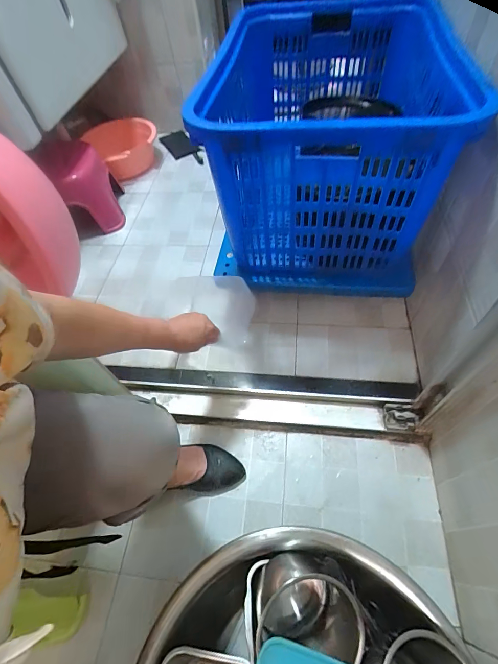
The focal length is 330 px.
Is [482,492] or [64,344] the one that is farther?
[482,492]

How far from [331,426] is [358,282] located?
329mm

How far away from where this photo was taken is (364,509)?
0.642 metres

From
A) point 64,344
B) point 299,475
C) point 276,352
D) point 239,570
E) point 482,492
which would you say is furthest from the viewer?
point 276,352

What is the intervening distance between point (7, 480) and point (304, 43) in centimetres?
110.1

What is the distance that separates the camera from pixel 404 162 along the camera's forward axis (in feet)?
1.626

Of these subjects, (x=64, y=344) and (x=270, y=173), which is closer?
(x=64, y=344)

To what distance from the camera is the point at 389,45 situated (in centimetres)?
85.4

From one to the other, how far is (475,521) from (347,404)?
0.939 ft

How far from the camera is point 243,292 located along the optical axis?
804mm

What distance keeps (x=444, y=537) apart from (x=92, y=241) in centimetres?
123.5

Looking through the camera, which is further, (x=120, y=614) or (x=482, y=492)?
(x=120, y=614)

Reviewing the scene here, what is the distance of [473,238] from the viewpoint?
0.544 m

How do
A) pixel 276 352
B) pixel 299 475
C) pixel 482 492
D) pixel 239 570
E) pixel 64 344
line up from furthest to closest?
1. pixel 276 352
2. pixel 299 475
3. pixel 239 570
4. pixel 482 492
5. pixel 64 344

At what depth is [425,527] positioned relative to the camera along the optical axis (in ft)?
2.027

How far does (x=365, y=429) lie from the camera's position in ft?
2.295

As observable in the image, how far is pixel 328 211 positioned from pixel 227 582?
687 mm

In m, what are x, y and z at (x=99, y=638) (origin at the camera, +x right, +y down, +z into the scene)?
(-0.264, 0.542, 0.595)

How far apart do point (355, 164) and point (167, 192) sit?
0.932 meters

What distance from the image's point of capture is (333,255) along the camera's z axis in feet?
2.317

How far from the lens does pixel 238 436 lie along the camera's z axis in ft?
2.456

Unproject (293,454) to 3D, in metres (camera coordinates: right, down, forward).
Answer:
(0.096, 0.267, 0.718)

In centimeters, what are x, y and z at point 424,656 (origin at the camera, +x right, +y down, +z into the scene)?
(22.2, 41.2, 42.5)
